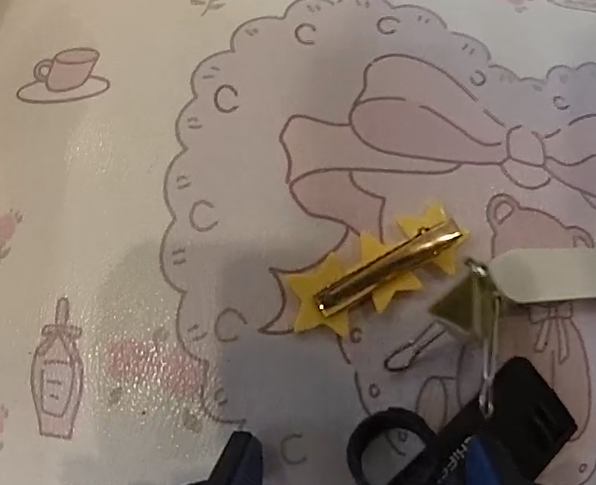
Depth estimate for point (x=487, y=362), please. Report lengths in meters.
Depth: 0.127 m.
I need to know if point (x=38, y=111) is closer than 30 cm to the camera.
Yes
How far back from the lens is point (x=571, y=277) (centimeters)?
That's 13.1 cm.
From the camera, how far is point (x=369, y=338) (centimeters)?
Estimated at 12.7 cm.
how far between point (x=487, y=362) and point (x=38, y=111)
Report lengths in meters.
Around 0.162 m.
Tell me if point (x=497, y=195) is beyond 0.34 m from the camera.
No
